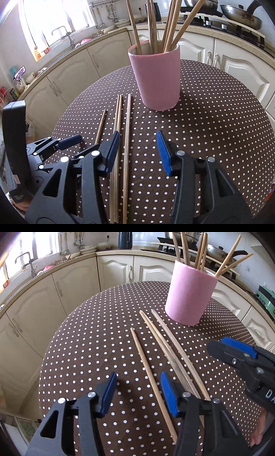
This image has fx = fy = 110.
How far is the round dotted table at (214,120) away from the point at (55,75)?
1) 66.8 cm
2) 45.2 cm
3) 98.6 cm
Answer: 3
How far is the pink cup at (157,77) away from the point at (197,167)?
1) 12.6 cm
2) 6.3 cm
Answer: 1
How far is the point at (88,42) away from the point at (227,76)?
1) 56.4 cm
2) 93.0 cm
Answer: 2
